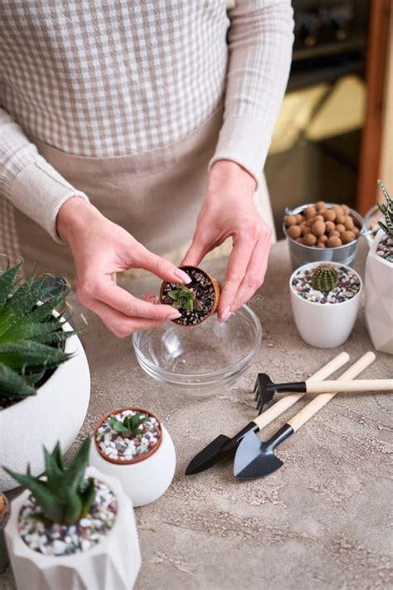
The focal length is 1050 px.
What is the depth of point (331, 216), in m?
1.138
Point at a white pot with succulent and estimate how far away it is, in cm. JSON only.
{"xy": [134, 453], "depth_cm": 87.0}
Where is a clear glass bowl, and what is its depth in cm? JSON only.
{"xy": [201, 350], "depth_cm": 106.9}
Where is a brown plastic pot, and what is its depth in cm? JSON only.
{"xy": [127, 460], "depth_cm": 86.2}
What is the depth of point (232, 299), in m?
1.008
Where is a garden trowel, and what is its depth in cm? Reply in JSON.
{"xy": [257, 424], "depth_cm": 95.3}
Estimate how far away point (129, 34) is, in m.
1.085
